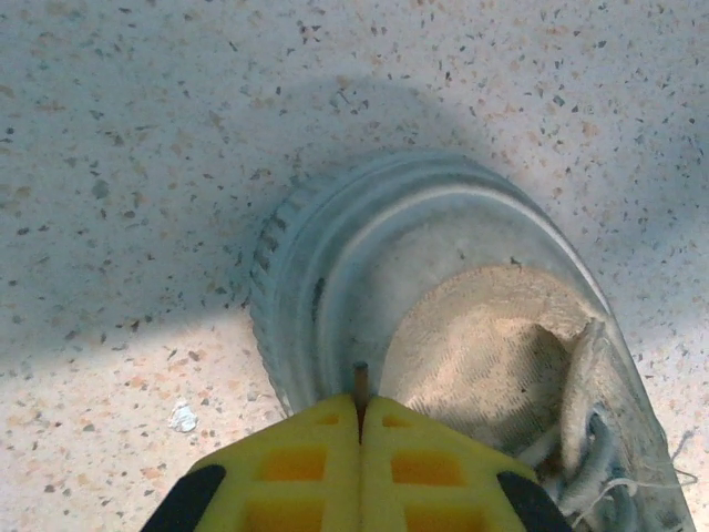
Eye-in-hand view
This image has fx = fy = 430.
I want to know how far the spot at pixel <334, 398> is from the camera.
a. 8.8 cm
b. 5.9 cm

a

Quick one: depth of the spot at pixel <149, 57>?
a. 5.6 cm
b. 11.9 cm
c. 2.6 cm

b

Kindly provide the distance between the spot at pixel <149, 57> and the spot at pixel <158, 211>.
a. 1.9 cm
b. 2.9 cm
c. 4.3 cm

c

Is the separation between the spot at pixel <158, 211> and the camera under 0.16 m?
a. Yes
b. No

a

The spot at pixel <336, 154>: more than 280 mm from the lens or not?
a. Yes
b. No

b

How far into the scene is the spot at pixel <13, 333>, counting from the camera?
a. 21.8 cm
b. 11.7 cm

b

